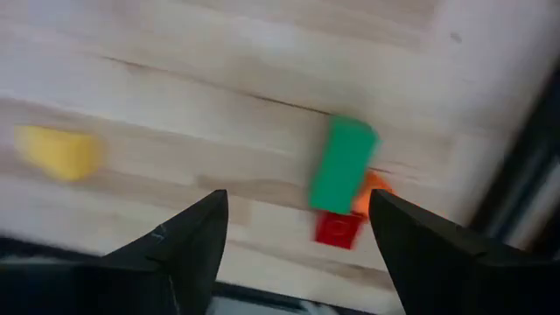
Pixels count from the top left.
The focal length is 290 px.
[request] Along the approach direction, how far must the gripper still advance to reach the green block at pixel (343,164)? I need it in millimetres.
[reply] It's 76 mm.
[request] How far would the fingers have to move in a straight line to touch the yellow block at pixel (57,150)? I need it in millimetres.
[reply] About 204 mm from the yellow block at pixel (57,150).
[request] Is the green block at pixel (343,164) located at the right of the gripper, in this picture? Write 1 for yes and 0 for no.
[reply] 1
